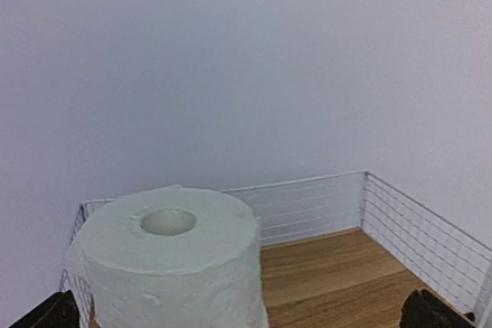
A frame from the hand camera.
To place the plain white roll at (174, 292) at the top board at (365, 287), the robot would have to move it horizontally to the right in the image.
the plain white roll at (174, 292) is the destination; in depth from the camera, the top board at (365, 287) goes closer
